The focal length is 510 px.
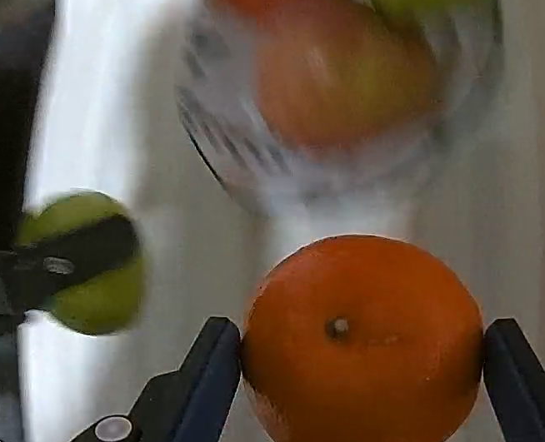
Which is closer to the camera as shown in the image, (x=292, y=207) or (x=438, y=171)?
(x=438, y=171)

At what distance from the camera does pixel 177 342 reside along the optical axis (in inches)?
11.02

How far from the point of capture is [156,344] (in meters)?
0.288

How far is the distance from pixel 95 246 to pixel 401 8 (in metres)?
0.133

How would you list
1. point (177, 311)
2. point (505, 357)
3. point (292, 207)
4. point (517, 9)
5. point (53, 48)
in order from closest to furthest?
point (505, 357), point (517, 9), point (292, 207), point (177, 311), point (53, 48)

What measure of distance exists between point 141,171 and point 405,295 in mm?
233

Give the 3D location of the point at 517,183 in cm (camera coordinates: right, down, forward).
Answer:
(9.6, -1.4, 18.7)

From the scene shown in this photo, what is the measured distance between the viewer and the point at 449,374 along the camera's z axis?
0.341 ft

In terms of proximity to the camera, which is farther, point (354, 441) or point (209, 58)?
point (209, 58)

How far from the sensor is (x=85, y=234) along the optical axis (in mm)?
168

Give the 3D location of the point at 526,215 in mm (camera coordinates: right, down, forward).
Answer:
(99, -2, 185)

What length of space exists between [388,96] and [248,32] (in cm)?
12.1

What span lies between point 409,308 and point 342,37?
0.317 ft

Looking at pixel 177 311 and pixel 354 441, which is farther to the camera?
pixel 177 311

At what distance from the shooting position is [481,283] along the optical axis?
0.192 m

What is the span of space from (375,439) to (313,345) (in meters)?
0.025

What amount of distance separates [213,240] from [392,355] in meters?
0.177

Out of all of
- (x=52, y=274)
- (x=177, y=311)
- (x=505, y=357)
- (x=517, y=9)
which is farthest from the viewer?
(x=177, y=311)

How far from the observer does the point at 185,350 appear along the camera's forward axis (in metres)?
0.276

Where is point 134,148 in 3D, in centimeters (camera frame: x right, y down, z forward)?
(-8.8, -4.4, 31.6)

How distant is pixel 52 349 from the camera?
35.2 cm

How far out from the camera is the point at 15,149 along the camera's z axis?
40.4 cm

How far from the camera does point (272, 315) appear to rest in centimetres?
11.7
